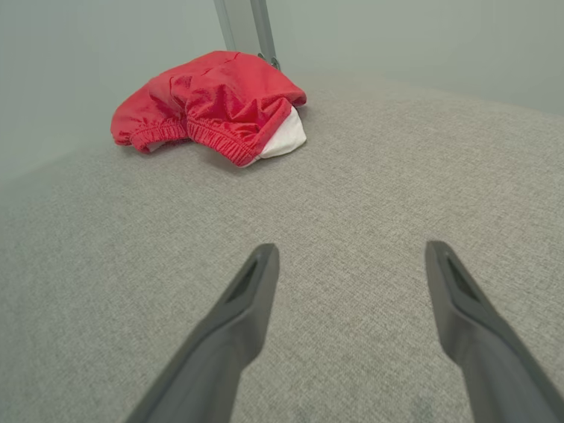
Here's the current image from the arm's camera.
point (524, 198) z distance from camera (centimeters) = 21.4
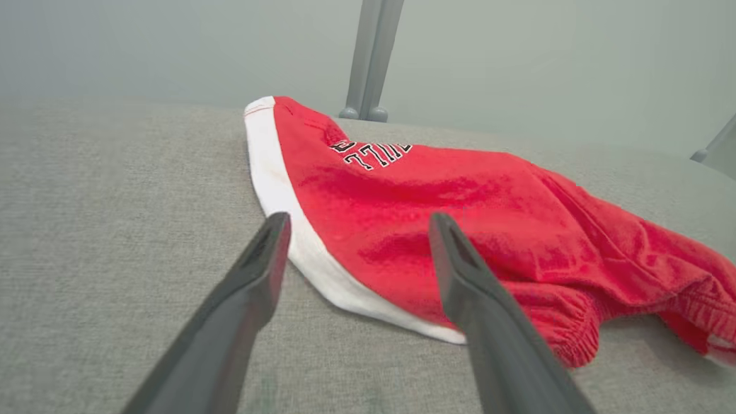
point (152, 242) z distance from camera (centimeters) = 19.0
